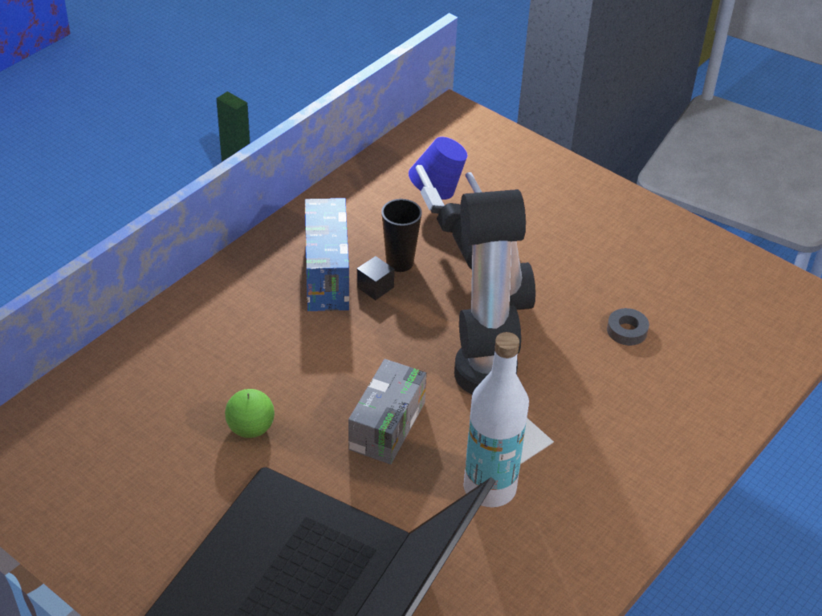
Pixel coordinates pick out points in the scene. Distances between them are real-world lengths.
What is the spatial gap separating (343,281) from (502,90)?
210.6 cm

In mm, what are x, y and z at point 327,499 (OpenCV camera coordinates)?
(-117, 268, 1899)

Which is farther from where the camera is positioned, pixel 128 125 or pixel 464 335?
pixel 128 125

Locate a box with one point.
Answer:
(387, 411)

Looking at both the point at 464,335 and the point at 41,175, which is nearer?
the point at 464,335

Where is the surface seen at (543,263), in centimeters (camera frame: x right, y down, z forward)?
(22.1, -7.5, 227.3)

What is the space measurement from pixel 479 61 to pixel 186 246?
2206 mm

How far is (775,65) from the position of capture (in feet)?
13.939

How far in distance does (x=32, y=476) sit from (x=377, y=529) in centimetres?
49.9

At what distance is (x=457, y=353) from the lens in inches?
81.78

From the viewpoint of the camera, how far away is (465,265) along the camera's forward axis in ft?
7.428

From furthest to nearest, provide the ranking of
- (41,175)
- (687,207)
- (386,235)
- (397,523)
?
(41,175) > (687,207) > (386,235) > (397,523)

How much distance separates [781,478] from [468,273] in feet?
3.965

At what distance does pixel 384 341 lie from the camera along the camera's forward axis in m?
2.134

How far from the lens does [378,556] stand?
6.017 feet

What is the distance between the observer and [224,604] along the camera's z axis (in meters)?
1.773

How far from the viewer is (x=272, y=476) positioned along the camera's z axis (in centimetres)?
192.3

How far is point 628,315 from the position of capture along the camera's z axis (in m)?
2.166
